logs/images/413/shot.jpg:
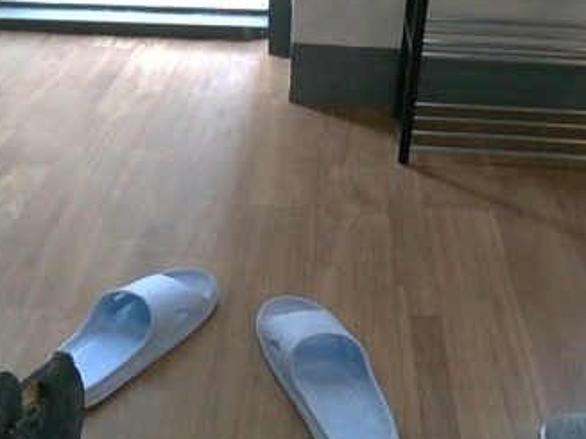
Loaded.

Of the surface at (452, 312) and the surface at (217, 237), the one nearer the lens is the surface at (452, 312).
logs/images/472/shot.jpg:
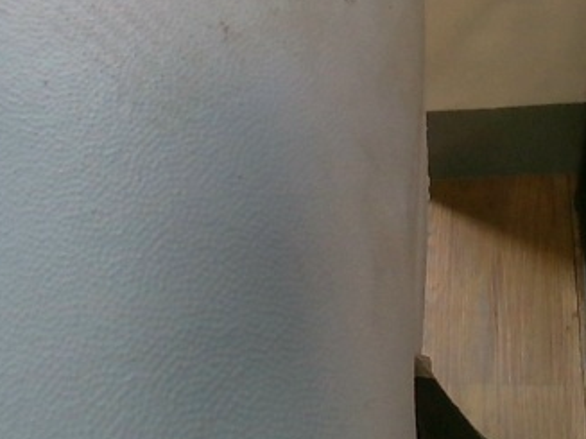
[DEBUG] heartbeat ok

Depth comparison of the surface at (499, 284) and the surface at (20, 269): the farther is the surface at (499, 284).
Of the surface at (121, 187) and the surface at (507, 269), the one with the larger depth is the surface at (507, 269).
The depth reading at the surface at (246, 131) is 0.07 metres.
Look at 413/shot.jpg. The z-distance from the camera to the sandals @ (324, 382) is 0.73 metres.
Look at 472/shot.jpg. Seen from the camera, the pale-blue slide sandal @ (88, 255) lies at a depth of 0.06 metres.
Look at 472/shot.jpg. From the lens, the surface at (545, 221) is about 0.70 metres away.
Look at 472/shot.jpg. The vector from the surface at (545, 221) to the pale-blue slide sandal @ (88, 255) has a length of 0.69 metres.
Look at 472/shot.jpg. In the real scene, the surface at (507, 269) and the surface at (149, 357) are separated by 0.66 metres, point to point.
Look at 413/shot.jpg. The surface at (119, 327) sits 0.78 metres from the camera.
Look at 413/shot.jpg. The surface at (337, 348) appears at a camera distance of 0.76 metres.
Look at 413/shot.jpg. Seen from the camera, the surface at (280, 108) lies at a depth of 1.37 metres.
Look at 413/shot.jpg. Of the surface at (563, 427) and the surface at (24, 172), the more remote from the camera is the surface at (24, 172).
